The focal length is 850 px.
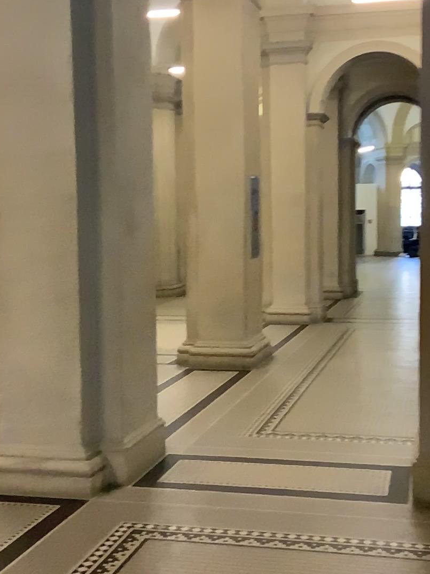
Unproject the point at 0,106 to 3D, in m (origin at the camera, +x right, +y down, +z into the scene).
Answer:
(-1.24, -1.04, 4.94)

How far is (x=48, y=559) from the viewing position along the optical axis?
393 centimetres

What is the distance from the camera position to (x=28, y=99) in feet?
16.1

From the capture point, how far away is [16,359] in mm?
5040

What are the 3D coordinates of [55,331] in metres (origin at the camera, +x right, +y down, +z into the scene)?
(-0.92, 0.26, 5.00)

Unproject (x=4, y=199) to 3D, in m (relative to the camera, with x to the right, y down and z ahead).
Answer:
(-1.22, -0.51, 4.96)

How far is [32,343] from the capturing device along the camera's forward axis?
197 inches

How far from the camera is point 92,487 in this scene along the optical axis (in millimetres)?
4908

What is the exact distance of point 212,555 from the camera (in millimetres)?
3944

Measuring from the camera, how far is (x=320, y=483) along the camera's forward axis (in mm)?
4861

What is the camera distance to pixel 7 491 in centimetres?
489

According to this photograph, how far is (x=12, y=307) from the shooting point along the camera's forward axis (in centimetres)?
499
